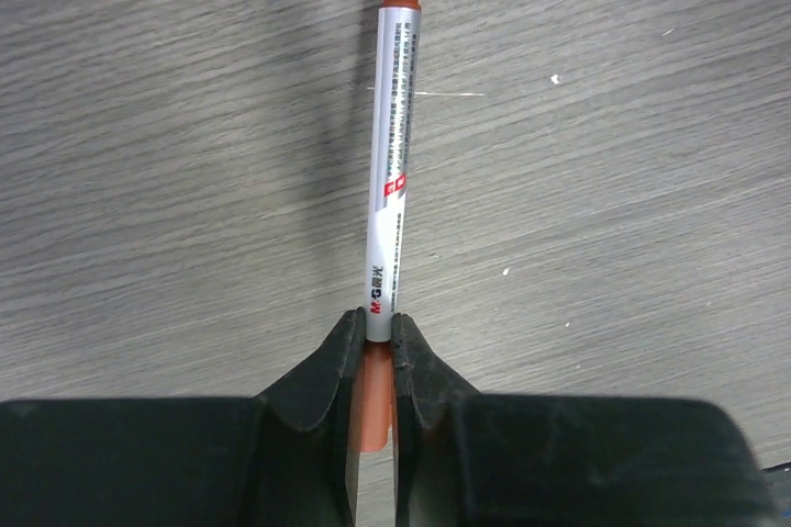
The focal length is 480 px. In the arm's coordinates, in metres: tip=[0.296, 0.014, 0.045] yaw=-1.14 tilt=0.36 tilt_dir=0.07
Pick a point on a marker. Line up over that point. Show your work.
Marker: at (394, 110)
Going straight down, the gripper lands at: (364, 268)
Gap right in the picture ≈ 0.005 m
Gap up in the picture ≈ 0.065 m
Picture right, in the arm's axes = (cos(yaw), sin(yaw)) = (cos(-1.14), sin(-1.14)) = (0.418, -0.909)
Picture up, in the arm's axes = (-sin(yaw), cos(yaw)) = (0.909, 0.418)
Move = gap right × picture right + gap up × picture up = 0.005 × (0.418, -0.909) + 0.065 × (0.909, 0.418) = (0.061, 0.023) m
Goal = tip + move = (0.296, 0.014) + (0.061, 0.023) = (0.357, 0.037) m
Length of the move = √(0.061² + 0.023²) = 0.065 m
Lined up to begin with (within 0.02 m)? 0.065 ≥ 0.02, so no
